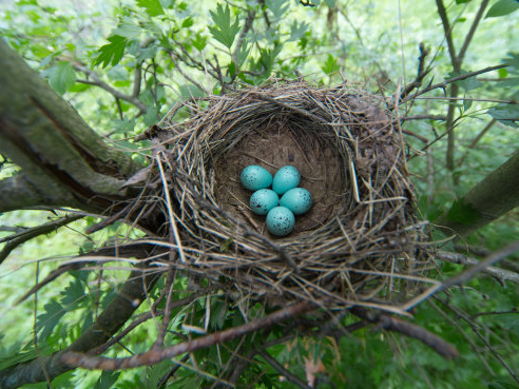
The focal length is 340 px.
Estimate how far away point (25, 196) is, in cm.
18.9
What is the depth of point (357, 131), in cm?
32.9
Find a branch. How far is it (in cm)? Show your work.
Position in the image: (184, 346)
Edge pixels: (68, 365), (312, 308)
Apparent span = √((312 - 68)² + (365 - 308)²) = 251 px
Physical span ≈ 13.7 cm
Depth = focal length · physical span / apparent span = 340 · 13.7 / 251 = 18.6 cm
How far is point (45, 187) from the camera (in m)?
0.193
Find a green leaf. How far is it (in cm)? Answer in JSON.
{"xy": [516, 113], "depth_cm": 26.4}
